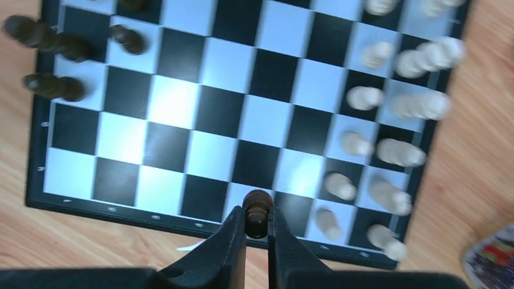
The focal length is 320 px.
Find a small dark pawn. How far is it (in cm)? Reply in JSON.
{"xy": [127, 36], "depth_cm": 18.8}
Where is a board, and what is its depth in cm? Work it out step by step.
Position in the image: (211, 118)
Opposite edges: (34, 100), (433, 134)
Span in the image = sqrt((433 - 34)^2 + (134 - 100)^2) = 400 px
Actual span: about 28.2 cm
Distance = focal length * actual span / span in the image = 320 * 28.2 / 400 = 22.6 cm
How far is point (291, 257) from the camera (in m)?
0.086
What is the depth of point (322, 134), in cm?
22.5
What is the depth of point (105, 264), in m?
0.250
